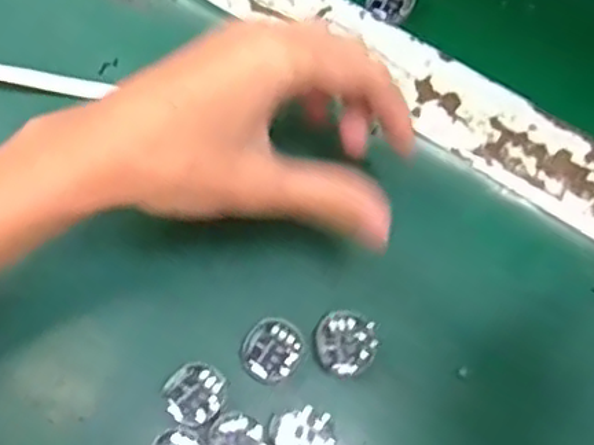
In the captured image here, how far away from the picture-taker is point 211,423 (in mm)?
345

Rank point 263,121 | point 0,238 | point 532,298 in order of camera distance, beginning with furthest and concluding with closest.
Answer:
point 532,298, point 263,121, point 0,238

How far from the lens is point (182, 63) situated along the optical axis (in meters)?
0.31

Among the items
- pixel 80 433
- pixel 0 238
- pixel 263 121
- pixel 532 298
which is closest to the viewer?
pixel 0 238

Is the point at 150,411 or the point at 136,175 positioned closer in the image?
the point at 136,175

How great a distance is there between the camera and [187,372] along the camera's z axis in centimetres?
35.2

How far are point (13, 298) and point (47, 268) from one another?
21mm

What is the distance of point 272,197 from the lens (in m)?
0.32

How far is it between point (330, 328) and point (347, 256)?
0.126 ft

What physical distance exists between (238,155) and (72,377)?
0.13 m

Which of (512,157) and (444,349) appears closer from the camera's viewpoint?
(444,349)

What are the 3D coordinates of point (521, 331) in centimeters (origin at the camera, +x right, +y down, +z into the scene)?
(9.9, 4.9, 38.1)

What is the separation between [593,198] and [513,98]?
6.4 cm

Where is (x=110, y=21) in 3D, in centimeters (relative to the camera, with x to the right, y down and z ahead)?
(-10.2, -11.0, 41.7)

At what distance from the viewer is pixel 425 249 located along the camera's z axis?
38.9 centimetres

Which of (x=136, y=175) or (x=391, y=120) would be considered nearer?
(x=136, y=175)

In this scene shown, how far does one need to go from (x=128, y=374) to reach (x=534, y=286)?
0.630ft

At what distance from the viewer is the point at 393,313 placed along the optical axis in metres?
0.38

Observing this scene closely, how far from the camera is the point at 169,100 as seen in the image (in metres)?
0.30

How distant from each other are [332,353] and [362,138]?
9.8 cm

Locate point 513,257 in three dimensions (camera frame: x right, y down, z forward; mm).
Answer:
(99, 16, 393)

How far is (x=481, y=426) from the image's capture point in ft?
1.20

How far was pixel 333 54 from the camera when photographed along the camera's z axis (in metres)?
0.32
